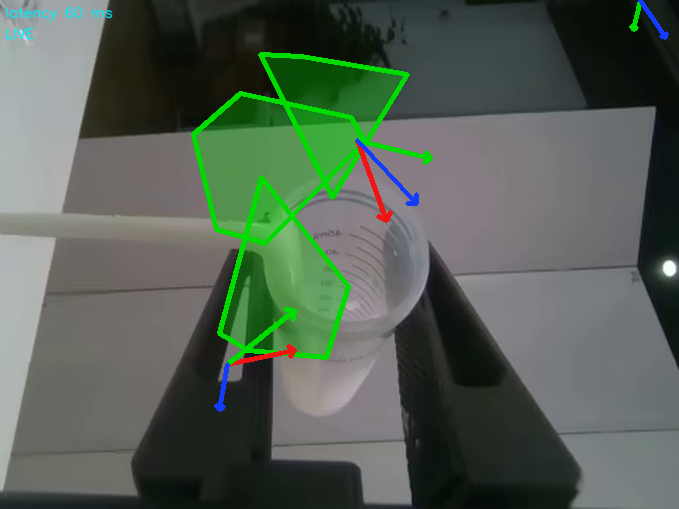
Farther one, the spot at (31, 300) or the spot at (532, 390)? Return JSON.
{"estimate": "spot at (532, 390)"}
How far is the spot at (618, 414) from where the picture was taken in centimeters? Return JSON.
{"estimate_cm": 115.0}
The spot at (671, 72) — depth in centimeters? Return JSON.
{"estimate_cm": 309.0}
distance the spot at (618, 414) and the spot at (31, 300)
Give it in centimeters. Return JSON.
{"estimate_cm": 126.7}
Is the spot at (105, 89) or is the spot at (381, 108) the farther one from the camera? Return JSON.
{"estimate": "spot at (381, 108)"}
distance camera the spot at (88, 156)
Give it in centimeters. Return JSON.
{"estimate_cm": 110.2}
